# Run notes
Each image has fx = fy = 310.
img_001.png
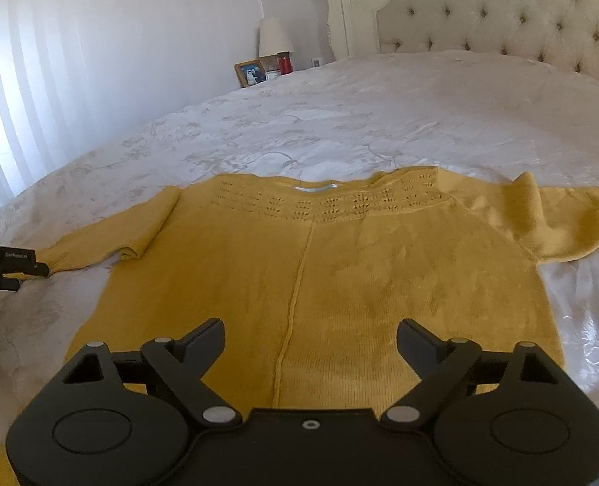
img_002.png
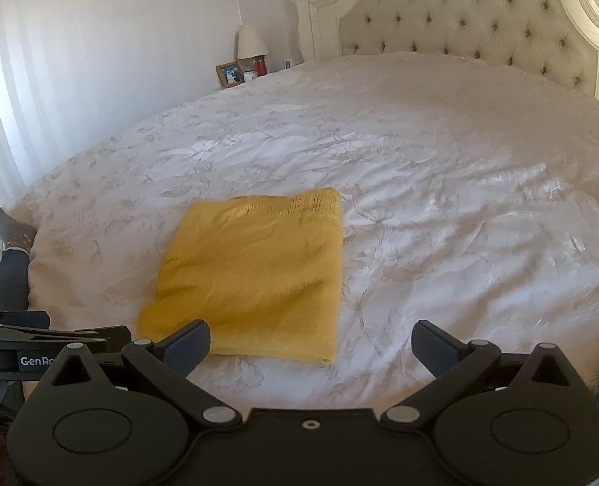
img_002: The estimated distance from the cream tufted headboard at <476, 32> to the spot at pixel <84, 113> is 174.5 cm.
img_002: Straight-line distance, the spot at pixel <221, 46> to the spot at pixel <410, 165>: 166.1 cm.
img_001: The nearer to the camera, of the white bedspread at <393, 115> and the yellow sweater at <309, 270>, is the yellow sweater.
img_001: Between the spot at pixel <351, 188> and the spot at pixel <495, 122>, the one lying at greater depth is the spot at pixel <495, 122>.
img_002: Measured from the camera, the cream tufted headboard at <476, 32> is 88.2 cm away.
